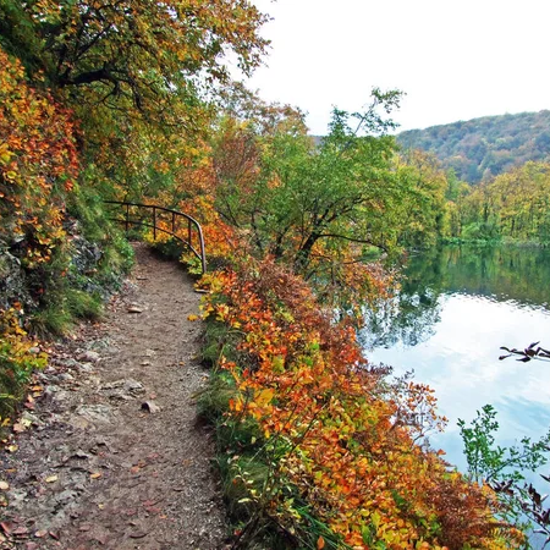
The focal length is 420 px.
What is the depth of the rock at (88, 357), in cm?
499.2
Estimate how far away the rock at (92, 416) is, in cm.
397.1
